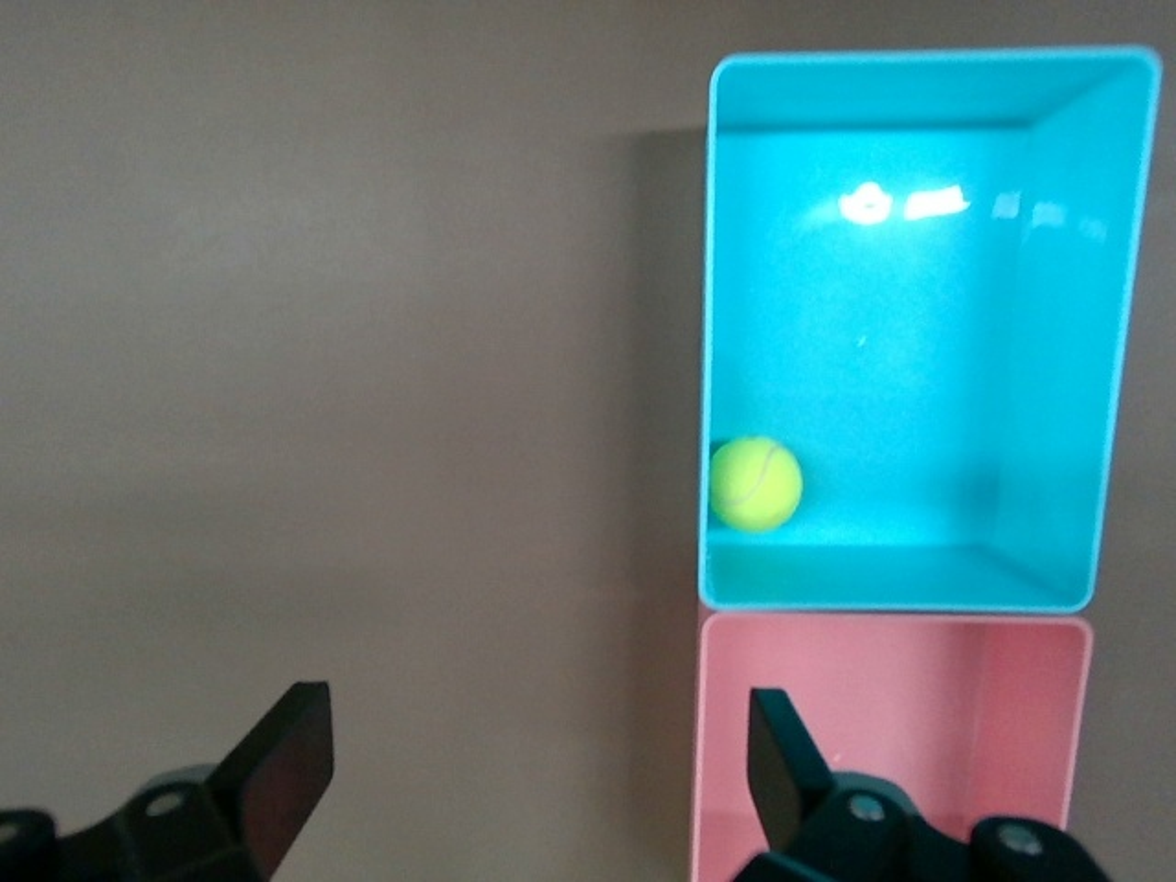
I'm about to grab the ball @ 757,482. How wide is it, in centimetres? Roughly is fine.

~6 centimetres.

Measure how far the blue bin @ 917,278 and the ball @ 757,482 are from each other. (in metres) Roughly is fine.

~0.19 metres.

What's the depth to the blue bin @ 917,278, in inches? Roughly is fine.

~20 inches.

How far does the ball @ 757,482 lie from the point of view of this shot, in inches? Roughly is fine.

~18 inches.

